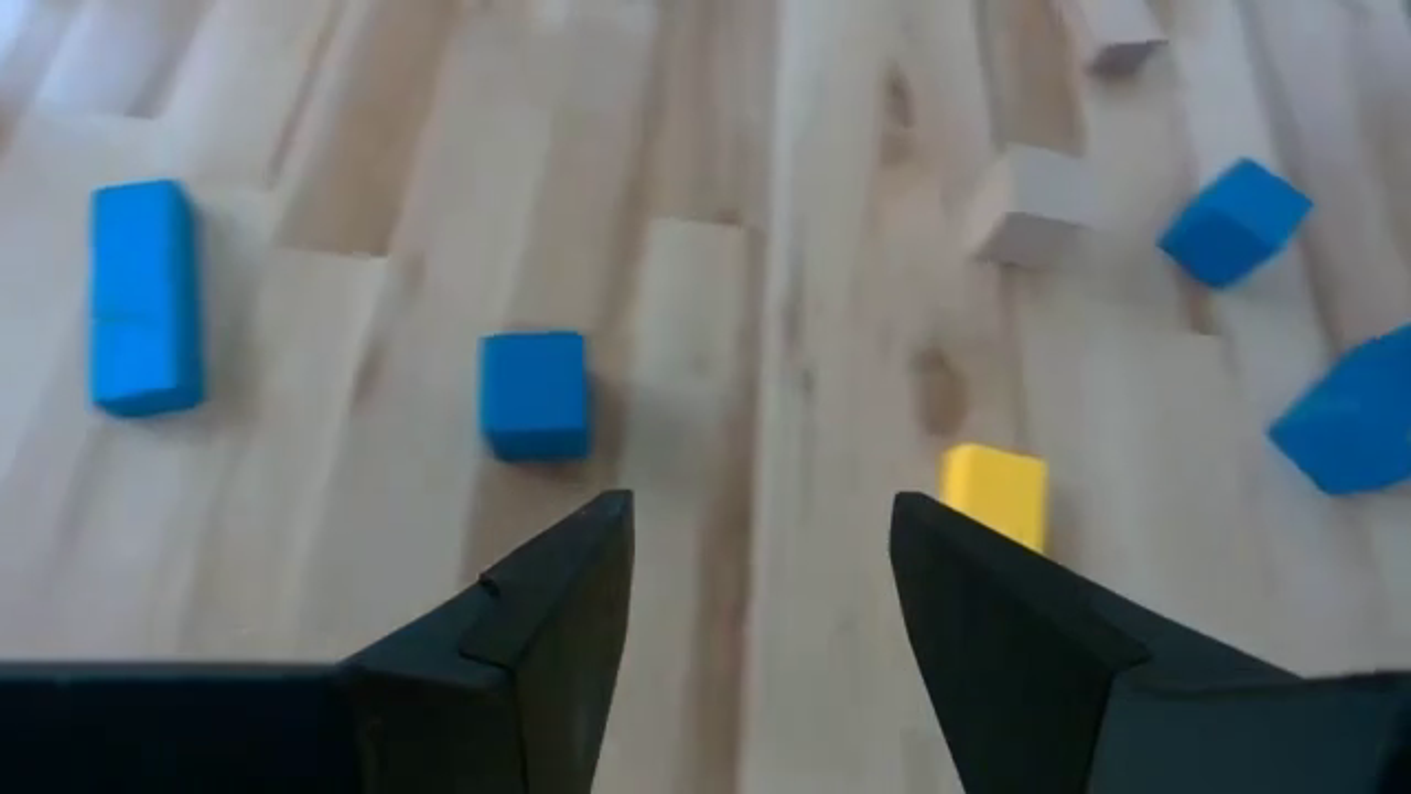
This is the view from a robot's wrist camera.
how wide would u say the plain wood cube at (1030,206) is About 4.2 centimeters.
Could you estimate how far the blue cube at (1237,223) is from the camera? About 25.7 centimeters.
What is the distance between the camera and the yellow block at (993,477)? About 22.6 centimeters.
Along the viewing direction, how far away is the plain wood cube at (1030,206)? About 24.7 centimeters.
